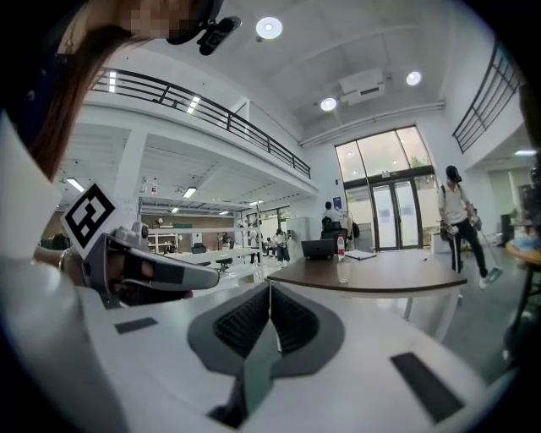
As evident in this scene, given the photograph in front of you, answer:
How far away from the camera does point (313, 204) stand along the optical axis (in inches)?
192.74

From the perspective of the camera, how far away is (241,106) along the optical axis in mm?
3203

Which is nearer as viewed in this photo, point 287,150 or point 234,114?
point 234,114

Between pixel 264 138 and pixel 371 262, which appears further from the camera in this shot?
pixel 264 138

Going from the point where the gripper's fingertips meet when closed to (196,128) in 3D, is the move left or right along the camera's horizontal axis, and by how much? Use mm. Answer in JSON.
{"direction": "left", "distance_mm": 1146}

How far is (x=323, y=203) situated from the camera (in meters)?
4.645

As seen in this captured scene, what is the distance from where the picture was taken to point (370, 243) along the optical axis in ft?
11.887

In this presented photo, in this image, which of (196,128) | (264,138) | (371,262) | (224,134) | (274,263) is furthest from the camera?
(274,263)

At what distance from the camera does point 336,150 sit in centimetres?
452.8

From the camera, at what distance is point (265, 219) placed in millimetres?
6359

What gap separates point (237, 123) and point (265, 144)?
0.891 meters

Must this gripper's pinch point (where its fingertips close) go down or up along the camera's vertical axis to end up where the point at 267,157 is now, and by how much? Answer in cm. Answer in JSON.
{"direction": "up", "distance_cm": 138.6}

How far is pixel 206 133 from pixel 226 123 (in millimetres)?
771

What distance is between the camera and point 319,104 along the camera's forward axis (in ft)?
11.830

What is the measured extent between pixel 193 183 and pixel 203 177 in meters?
0.488

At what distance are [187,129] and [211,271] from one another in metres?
2.268

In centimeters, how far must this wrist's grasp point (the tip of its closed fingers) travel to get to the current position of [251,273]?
237.8

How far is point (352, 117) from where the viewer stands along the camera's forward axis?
3.480 m

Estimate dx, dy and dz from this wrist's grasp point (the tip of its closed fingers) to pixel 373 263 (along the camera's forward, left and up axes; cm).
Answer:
(68.9, -78.1, -28.6)

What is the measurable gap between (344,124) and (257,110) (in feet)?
10.363

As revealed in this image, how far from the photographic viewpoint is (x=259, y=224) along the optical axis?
7.898ft

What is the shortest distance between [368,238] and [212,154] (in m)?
4.928

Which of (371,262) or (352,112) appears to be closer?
(371,262)

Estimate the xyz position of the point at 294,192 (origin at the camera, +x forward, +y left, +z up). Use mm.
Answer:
(4856, -881, 1039)

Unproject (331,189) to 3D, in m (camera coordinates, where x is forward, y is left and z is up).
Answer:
(4.463, -2.243, 1.097)

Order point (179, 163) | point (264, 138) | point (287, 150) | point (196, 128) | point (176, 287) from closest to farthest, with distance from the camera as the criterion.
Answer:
point (176, 287)
point (196, 128)
point (179, 163)
point (264, 138)
point (287, 150)

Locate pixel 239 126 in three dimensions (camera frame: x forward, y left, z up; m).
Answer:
(2.748, 0.814, 2.335)
